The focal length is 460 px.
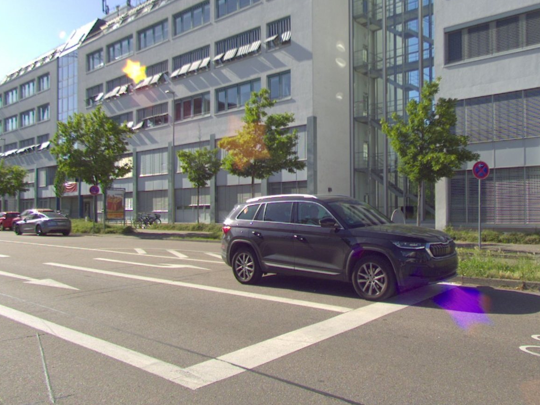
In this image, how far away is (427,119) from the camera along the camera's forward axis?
20.4 meters

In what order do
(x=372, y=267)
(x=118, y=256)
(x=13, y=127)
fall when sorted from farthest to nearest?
(x=13, y=127)
(x=118, y=256)
(x=372, y=267)

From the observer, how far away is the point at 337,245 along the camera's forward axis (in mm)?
7335

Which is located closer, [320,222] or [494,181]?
[320,222]

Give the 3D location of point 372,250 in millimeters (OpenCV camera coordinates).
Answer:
(1562, 706, 7008)

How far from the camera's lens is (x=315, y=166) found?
29.2 metres

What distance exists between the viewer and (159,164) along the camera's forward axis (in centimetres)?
4039

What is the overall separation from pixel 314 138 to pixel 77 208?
31.4 m

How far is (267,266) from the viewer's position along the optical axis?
847 cm

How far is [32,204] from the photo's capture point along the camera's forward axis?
58610 millimetres

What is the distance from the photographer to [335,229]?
7.53 metres

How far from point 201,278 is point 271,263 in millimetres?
1984

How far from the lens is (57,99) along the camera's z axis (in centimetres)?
5403

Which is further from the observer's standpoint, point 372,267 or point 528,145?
point 528,145

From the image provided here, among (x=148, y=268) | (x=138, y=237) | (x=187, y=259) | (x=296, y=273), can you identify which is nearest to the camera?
(x=296, y=273)

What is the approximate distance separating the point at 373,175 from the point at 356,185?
1711 millimetres

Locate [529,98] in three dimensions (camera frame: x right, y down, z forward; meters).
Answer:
(13.44, -5.19, 23.33)

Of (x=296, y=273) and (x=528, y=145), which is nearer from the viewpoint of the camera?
(x=296, y=273)

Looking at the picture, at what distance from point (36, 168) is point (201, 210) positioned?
30.4 meters

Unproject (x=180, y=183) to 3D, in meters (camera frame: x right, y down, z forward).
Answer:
(-7.29, -1.51, 38.49)

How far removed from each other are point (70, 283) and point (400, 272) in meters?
6.66

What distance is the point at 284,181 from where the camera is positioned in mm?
30871

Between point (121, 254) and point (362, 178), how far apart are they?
21534 mm
